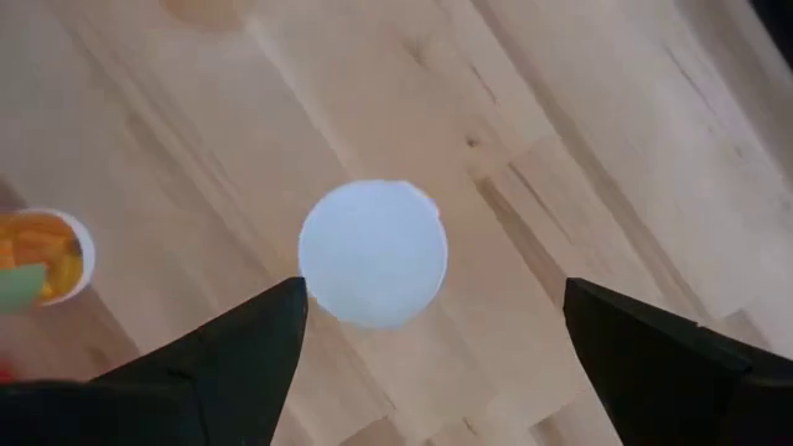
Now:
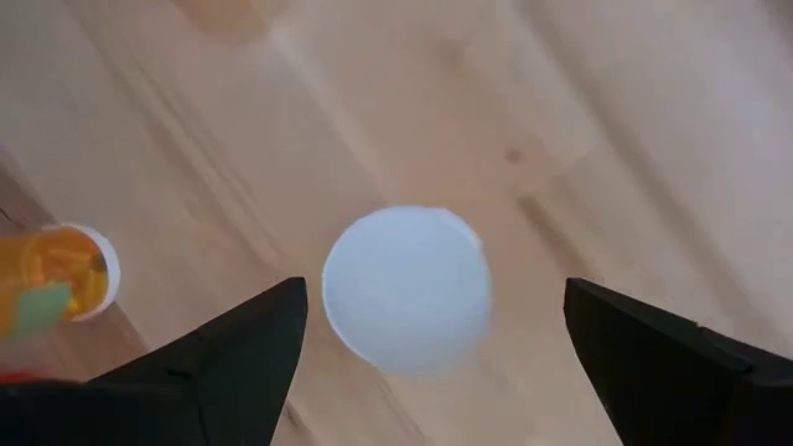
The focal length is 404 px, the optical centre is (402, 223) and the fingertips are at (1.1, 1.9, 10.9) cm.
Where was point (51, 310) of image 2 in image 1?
[23, 294]
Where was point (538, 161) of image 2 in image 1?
[493, 147]
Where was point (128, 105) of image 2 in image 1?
[107, 97]
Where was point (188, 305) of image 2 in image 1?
[167, 287]
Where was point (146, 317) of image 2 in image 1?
[125, 303]
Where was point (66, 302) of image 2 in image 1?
[39, 286]
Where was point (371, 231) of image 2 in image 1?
[339, 203]
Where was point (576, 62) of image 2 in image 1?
[525, 60]
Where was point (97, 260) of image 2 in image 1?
[71, 245]
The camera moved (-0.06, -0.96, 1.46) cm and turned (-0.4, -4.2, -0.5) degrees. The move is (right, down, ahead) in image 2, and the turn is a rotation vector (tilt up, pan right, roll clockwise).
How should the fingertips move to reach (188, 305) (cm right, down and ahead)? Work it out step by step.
Match in image 1: (167, 287)
Lens distortion: small
Without the rotation = (167, 287) rotated by (0.4, 4.2, 0.5) degrees = (205, 280)
Shift in y = 280 - 305 = -25 px
Pixels from centre = 280 - 223 = 57 px
Depth = (focal length · move down - pixels from centre · move ahead) / shift = (404 · (-0.96) - 57 · 1.46) / (-25) = (-387.84 - 83.22) / (-25) = -471.06 / (-25) = 18.8 cm
Right of the camera = (x - centre x) · depth / focal length = (188 - 402) · 18.8 / 404 = -10.0 cm
Down from the camera = (y - centre y) · depth / focal length = (305 - 223) · 18.8 / 404 = 3.8 cm
Offset = (right, down, depth) - fingertips = (-10.0, 3.8, 18.8) - (1.1, 1.9, 10.9) = (-11.1, 1.9, 7.9) cm
Between the fingers? no
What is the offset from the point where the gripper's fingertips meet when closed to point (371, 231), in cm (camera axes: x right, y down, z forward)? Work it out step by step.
Match in image 1: (339, 203)
Lens distortion: small
Without the rotation = (339, 203) rotated by (0.4, 4.2, 0.5) degrees = (369, 200)
Shift in y = 200 - 231 = -31 px
Pixels from centre = 200 - 223 = -23 px
Depth = (focal length · move down - pixels from centre · move ahead) / shift = (404 · (-0.96) - (-23) · 1.46) / (-31) = (-387.84 - (-33.58)) / (-31) = -354.26 / (-31) = 11.4 cm
Right of the camera = (x - centre x) · depth / focal length = (371 - 402) · 11.4 / 404 = -0.9 cm
Down from the camera = (y - centre y) · depth / focal length = (231 - 223) · 11.4 / 404 = 0.2 cm
Offset = (right, down, depth) - fingertips = (-0.9, 0.2, 11.4) - (1.1, 1.9, 10.9) = (-2.0, -1.7, 0.5) cm
Between the fingers? maybe
